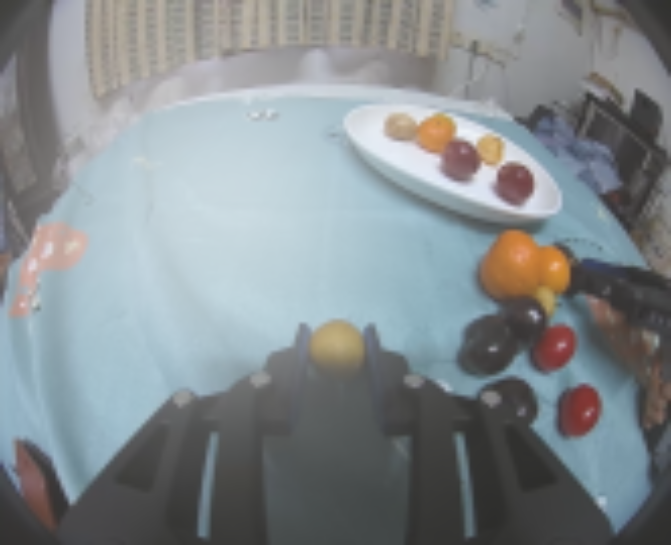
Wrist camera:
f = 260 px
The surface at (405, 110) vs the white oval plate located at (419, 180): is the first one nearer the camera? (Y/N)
N
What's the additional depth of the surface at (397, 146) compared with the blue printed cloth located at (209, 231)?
0.098 meters
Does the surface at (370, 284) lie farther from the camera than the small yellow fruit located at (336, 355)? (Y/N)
Y
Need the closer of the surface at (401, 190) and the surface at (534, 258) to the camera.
the surface at (534, 258)
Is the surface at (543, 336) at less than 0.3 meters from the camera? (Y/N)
Y
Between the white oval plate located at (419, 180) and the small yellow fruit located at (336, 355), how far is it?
0.133 meters
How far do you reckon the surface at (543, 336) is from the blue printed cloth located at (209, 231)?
0.227 meters
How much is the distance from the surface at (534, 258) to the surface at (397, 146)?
0.202 meters
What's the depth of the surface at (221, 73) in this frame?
0.727 meters
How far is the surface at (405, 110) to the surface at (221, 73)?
0.873 meters
